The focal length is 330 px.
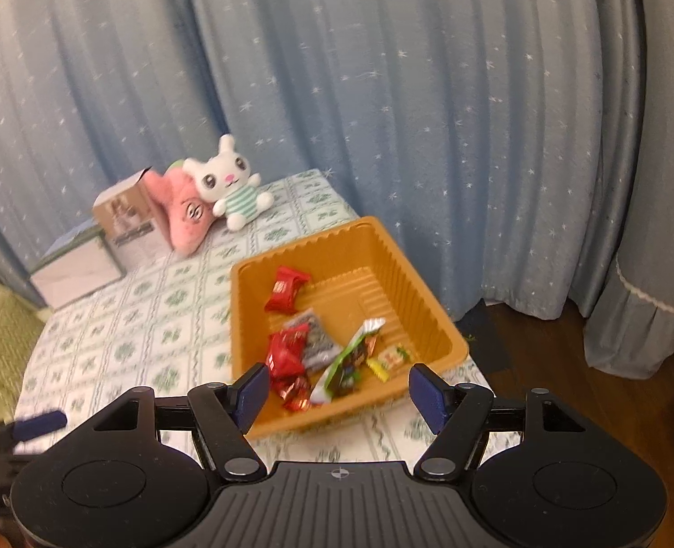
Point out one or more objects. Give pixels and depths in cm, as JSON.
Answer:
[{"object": "green-and-silver wrapper", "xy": [347, 365], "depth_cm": 33.5}]

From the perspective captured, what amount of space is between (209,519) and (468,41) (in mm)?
960

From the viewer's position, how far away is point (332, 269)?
18.96 inches

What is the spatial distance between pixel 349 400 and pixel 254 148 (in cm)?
72.0

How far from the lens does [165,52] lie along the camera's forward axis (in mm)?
594

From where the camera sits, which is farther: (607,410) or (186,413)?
(607,410)

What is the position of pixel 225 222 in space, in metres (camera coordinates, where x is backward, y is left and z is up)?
(-0.726, 0.253, 0.117)

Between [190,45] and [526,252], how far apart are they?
1.224 meters

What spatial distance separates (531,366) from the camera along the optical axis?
41.64 inches

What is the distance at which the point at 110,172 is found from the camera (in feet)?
2.880

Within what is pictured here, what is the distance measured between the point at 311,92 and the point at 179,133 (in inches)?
13.86

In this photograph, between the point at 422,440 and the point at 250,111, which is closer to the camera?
the point at 422,440

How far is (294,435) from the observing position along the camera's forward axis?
31.1cm

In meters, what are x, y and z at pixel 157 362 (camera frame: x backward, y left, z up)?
(-0.436, 0.268, -0.128)

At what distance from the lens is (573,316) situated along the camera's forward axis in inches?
45.14

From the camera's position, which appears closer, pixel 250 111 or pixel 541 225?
pixel 250 111

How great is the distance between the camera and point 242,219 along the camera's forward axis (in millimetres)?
655

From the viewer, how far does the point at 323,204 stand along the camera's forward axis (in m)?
0.664
